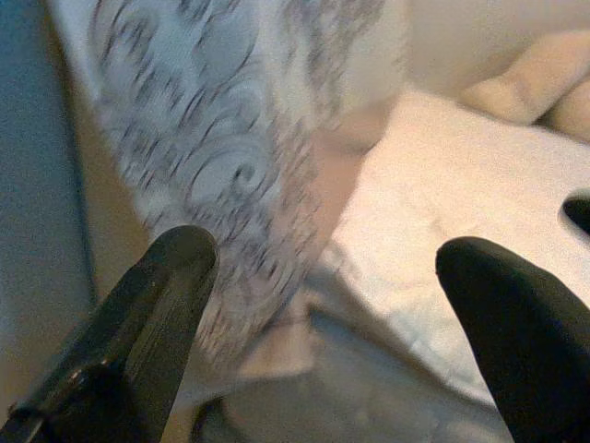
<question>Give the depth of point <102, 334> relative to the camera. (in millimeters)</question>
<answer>Point <102, 334> sits about 60mm away.</answer>
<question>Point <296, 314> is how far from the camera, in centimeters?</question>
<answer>Around 38.4cm.</answer>
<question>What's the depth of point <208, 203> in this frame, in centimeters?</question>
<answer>26.4cm.</answer>
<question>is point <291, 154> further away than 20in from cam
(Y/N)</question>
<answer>N.</answer>
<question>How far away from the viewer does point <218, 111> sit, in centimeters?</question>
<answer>The camera is 25.3cm from point <218, 111>.</answer>
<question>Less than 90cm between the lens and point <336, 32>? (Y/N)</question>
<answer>Y.</answer>
